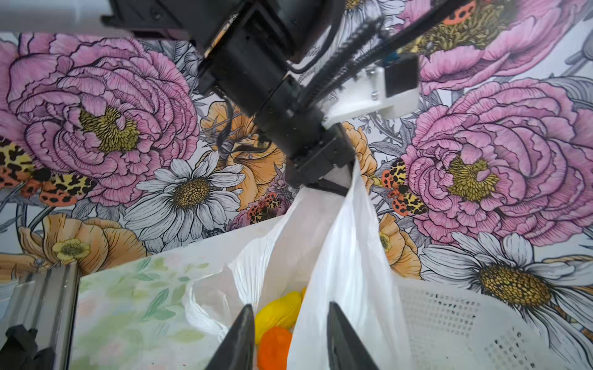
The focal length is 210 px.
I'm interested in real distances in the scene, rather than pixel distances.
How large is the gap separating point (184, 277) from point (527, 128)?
0.780m

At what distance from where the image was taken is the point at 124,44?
41.4 centimetres

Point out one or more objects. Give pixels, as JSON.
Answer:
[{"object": "plastic bag", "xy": [346, 256]}]

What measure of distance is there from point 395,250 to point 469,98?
40.8 cm

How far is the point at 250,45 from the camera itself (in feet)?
0.561

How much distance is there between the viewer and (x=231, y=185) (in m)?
0.680

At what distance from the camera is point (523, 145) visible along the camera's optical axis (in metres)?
0.402

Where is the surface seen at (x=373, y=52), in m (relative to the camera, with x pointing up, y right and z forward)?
(0.111, 0.068, 0.171)

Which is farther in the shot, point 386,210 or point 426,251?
point 386,210

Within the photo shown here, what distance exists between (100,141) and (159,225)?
0.242m

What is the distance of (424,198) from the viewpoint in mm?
552

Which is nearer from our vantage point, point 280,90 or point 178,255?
point 280,90

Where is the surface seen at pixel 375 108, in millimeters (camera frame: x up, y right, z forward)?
(76, 78, 192)

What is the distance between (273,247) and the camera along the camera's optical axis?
275mm

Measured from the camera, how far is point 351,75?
0.612 feet

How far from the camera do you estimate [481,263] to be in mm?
480

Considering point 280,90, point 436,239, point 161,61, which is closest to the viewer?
point 280,90

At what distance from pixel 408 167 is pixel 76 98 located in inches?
30.26
